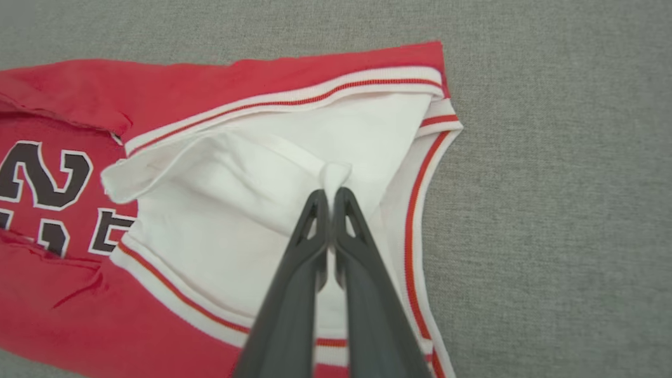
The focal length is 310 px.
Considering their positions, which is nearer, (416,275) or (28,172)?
(416,275)

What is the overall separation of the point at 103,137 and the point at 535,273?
25.5 centimetres

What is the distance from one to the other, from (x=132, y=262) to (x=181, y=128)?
74 mm

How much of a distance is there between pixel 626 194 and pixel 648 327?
0.059 meters

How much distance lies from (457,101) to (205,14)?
188 millimetres

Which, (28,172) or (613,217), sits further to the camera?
(28,172)

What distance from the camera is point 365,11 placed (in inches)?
8.01

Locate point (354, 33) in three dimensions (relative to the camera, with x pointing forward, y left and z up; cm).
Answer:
(19.8, -1.2, 10.1)

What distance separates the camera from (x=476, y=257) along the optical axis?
151 millimetres

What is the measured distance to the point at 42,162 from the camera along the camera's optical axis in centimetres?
19.2

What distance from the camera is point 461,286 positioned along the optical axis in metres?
0.149

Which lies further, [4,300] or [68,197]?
[68,197]

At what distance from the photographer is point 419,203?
15.8 centimetres

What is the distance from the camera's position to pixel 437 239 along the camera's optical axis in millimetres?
155

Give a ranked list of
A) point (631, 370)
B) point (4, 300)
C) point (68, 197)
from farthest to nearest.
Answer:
point (68, 197), point (4, 300), point (631, 370)

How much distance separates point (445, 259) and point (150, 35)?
0.250 metres

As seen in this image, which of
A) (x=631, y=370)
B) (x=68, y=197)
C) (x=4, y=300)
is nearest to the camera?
(x=631, y=370)

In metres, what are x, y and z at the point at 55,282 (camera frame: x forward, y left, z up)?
(0.156, 0.149, -0.050)

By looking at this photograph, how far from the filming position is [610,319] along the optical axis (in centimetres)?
14.0

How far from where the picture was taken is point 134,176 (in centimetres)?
15.3

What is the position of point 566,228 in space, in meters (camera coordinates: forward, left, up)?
(0.151, -0.108, -0.018)

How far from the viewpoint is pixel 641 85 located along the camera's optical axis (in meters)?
0.170

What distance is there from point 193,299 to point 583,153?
0.676 ft
